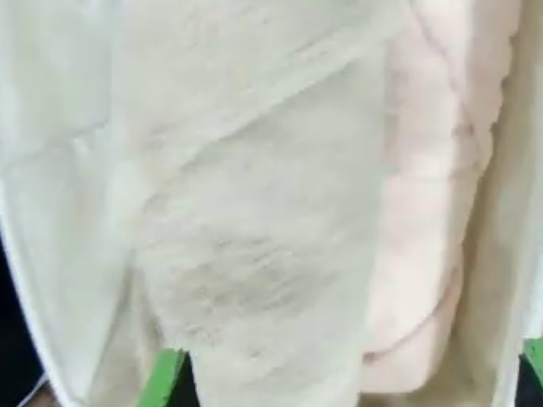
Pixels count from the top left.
Query: how far away is the tan towel located at (x=246, y=220) from the camera in this shot
Options: 18.0 cm | 38.8 cm
Result: 18.0 cm
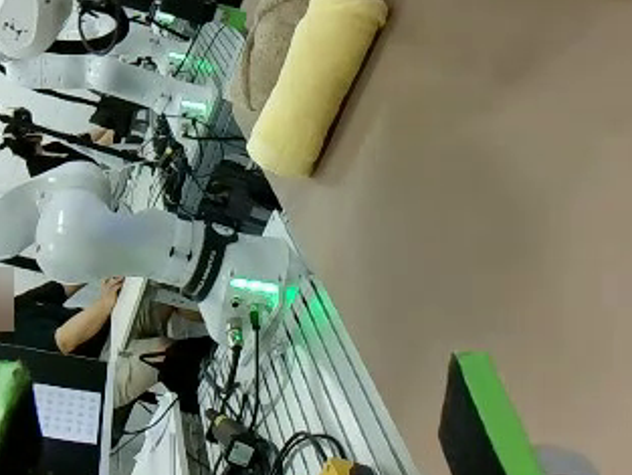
Query: how far away is the surface at (x=219, y=328) from the camera in this shot
Options: 65.0 cm | 116.5 cm
Result: 116.5 cm
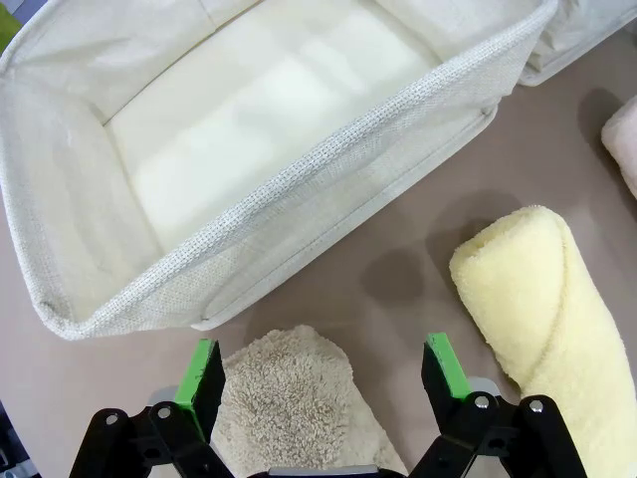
Query: how far away is the surface at (x=577, y=399) from the camera in this shot
Options: 7.4 cm | 30.7 cm | 15.0 cm | 62.5 cm
Result: 15.0 cm
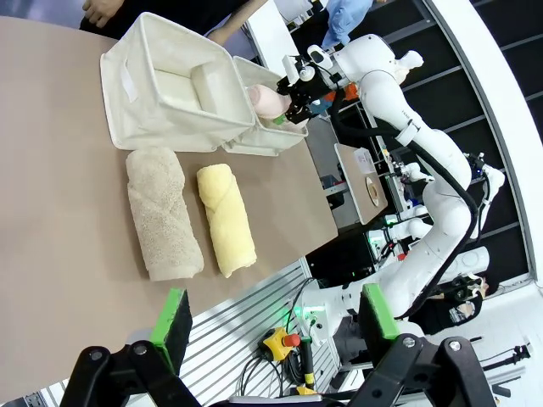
Query: how far away is the surface at (x=348, y=150) from the camera in this shot
Options: 225.0 cm | 338.6 cm
Result: 225.0 cm
